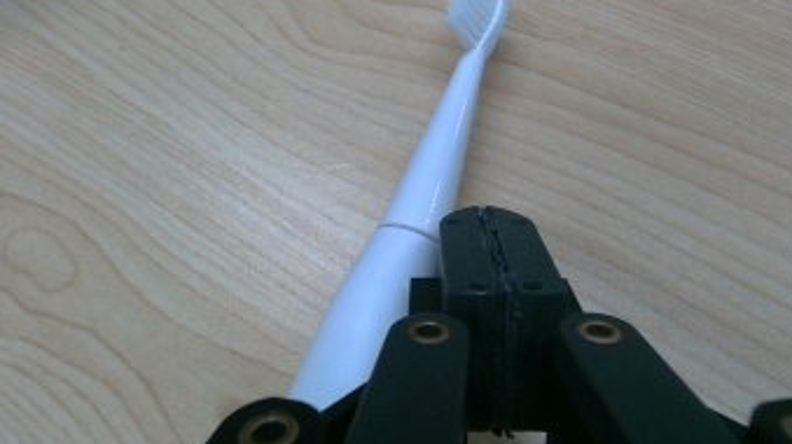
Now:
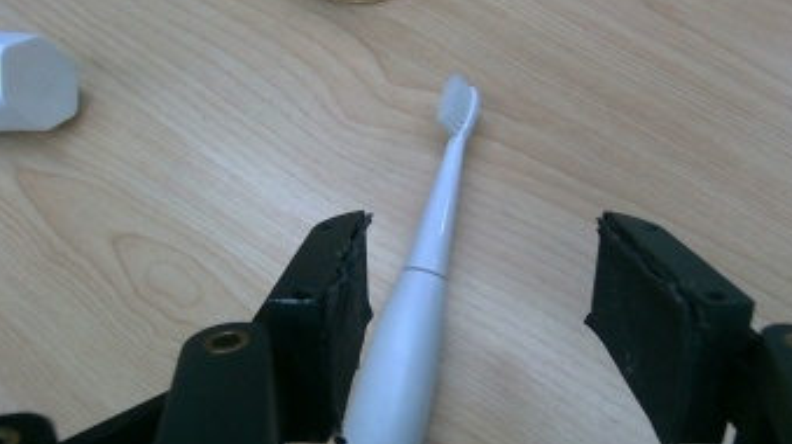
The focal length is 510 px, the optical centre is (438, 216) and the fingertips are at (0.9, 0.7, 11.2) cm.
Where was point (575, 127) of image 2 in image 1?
[630, 46]
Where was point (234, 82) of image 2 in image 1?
[168, 5]
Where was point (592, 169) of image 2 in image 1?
[657, 99]
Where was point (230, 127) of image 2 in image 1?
[154, 57]
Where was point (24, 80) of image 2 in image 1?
out of view
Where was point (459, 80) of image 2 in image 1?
out of view
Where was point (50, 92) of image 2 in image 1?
out of view
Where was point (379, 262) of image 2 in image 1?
[340, 228]
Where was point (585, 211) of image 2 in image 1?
[648, 154]
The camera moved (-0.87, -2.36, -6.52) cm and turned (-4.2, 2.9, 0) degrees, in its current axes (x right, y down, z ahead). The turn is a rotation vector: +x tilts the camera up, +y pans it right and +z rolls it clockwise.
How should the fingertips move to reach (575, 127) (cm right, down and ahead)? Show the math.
Same point in image 1: (630, 46)
Lens distortion: small
Without the rotation = (630, 46) rotated by (4.2, -2.9, 0) degrees = (606, 7)
Parallax in y = 7 − 127 = -120 px
Pixels from centre = 7 − 216 = -209 px
Depth = (focal length × move down − pixels from centre × move ahead) ÷ parallax = (510 × (-2.36) − (-209) × (-6.52)) ÷ (-120) = (-1203.6 − 1362.68) ÷ (-120) = -2566.28 ÷ (-120) = 21.4 cm
Right of the camera = (x − centre x) × depth ÷ focal length = (575 − 438) × 21.4 ÷ 510 = 5.7 cm
Down from the camera = (y − centre y) × depth ÷ focal length = (127 − 216) × 21.4 ÷ 510 = -3.7 cm
Offset = (right, down, depth) − fingertips = (5.7, -3.7, 21.4) − (0.9, 0.7, 11.2) = (4.8, -4.4, 10.2) cm
Would the fingertips close on that exact spot? no
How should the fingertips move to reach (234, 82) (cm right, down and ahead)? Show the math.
Same point in image 1: (168, 5)
Lens distortion: small
Without the rotation = (168, 5) rotated by (4.2, -2.9, 0) degrees = (124, -47)
Parallax in y = -47 − 82 = -129 px
Pixels from centre = -47 − 216 = -263 px
Depth = (focal length × move down − pixels from centre × move ahead) ÷ parallax = (510 × (-2.36) − (-263) × (-6.52)) ÷ (-129) = (-1203.6 − 1714.76) ÷ (-129) = -2918.36 ÷ (-129) = 22.6 cm
Right of the camera = (x − centre x) × depth ÷ focal length = (234 − 438) × 22.6 ÷ 510 = -9.0 cm
Down from the camera = (y − centre y) × depth ÷ focal length = (82 − 216) × 22.6 ÷ 510 = -5.9 cm
Offset = (right, down, depth) − fingertips = (-9.0, -5.9, 22.6) − (0.9, 0.7, 11.2) = (-9.9, -6.6, 11.4) cm
Would the fingertips close on that exact spot? no
